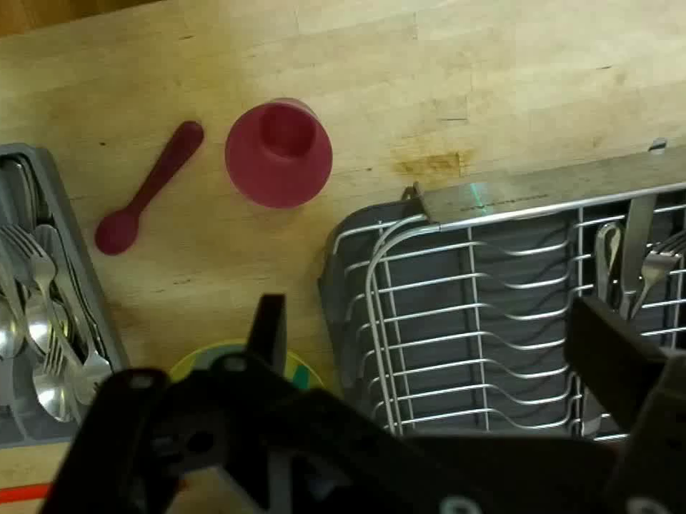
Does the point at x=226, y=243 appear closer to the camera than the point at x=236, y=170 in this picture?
no
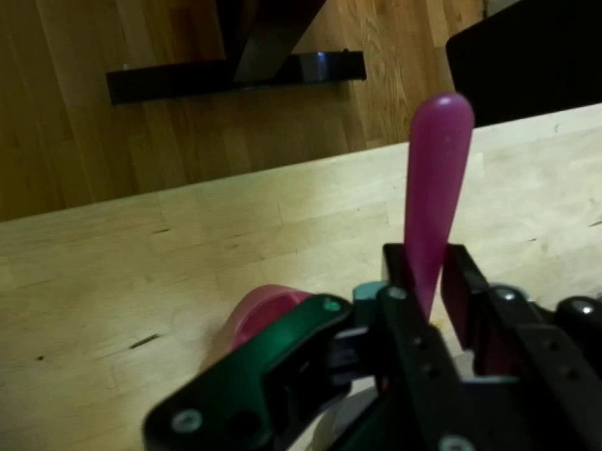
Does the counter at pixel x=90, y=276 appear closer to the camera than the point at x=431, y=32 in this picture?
yes
